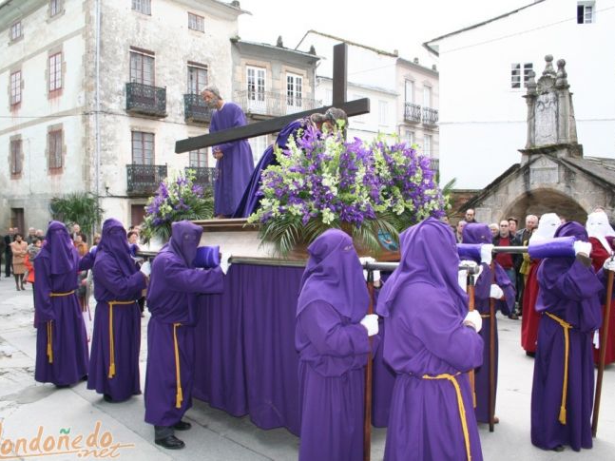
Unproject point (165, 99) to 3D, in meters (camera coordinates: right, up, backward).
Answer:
(-5.82, 5.39, -21.91)

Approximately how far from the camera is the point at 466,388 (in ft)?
10.3

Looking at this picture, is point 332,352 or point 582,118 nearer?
point 332,352

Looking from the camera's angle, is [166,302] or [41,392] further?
[41,392]

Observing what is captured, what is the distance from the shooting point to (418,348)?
304 centimetres

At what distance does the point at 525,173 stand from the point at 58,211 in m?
15.8

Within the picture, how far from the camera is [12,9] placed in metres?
24.0

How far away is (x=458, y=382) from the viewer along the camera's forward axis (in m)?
3.09

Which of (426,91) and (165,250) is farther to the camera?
(426,91)

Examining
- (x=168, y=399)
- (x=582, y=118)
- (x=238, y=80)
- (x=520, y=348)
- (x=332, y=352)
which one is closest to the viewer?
(x=332, y=352)

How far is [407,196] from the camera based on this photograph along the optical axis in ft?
15.5

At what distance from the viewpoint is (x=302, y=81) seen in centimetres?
2685

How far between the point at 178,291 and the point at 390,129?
29151mm

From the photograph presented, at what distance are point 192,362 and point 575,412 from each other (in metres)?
3.42

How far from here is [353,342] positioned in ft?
11.0

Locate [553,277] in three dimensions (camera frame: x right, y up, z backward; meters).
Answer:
(2.10, -0.40, -4.50)

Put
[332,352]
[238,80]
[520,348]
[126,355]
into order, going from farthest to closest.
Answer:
[238,80]
[520,348]
[126,355]
[332,352]

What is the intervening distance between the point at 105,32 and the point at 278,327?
1896cm

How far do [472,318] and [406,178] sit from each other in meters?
1.78

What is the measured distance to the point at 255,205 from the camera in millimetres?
5358

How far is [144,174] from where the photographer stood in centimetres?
2112

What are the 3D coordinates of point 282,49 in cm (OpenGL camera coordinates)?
(-117, 861, -2534)

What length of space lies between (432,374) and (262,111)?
22.9 m
